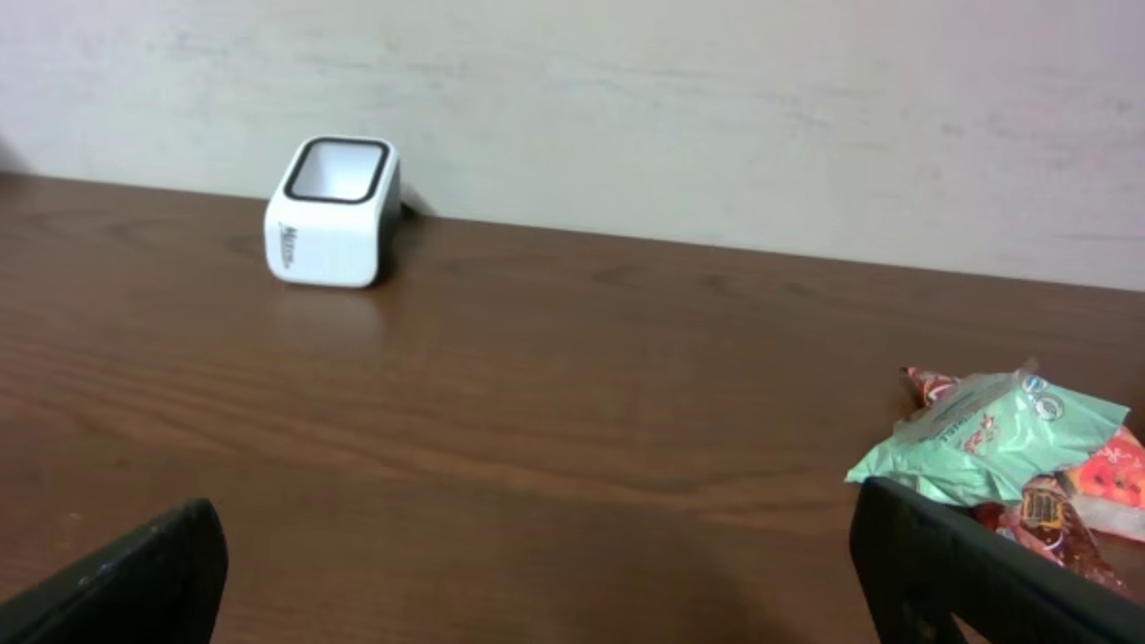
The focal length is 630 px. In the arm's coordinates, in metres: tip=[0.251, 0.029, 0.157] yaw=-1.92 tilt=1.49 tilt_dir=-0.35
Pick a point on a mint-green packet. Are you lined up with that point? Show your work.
Mint-green packet: pixel (1011, 427)
Going straight down, the gripper lands: below the picture
Gap right in the picture: about 0.256 m
Gap up in the picture: about 0.189 m
Picture right, in the arm's axes = (cos(yaw), sin(yaw)) = (cos(-1.92), sin(-1.92)) = (-0.342, -0.940)
Picture up, in the arm's axes = (-sin(yaw), cos(yaw)) = (0.940, -0.342)
Move = gap right * picture right + gap up * picture up = 0.256 * (-0.342, -0.940) + 0.189 * (0.940, -0.342) = (0.090, -0.305) m
New position = tip + move = (0.251, 0.029) + (0.090, -0.305) = (0.341, -0.276) m
Length of the move = sqrt(0.090^2 + (-0.305)^2) = 0.318 m
Lined up (within 0.02 m)? 0.318 >= 0.02, so no
